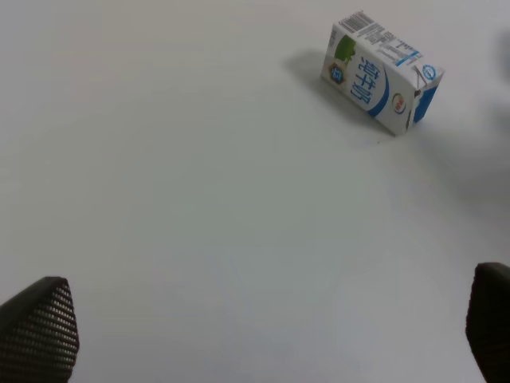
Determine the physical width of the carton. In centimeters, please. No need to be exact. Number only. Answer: 7
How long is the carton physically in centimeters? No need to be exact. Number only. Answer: 11
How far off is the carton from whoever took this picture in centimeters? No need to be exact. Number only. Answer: 43
